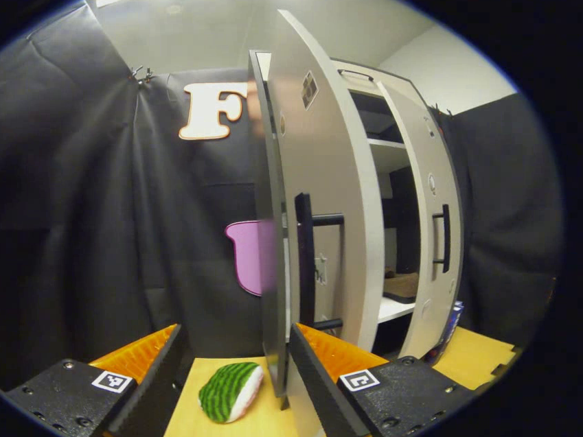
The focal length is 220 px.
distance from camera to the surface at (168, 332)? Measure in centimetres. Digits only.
10.8

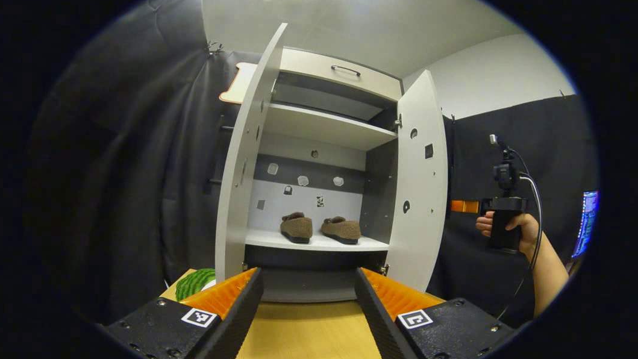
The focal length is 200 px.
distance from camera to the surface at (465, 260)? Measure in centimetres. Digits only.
97.2

